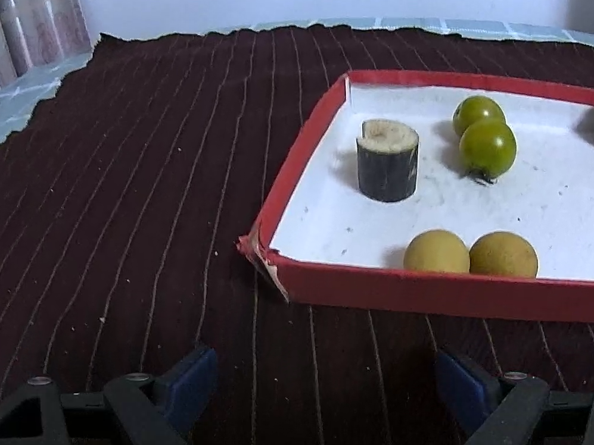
Which vertical rule-of-thirds line is the red tray @ (x=540, y=293) nearer to: left or right?
right
Would a small pan to the right move the red tray @ (x=540, y=293) closer to the edge of the picture?
no
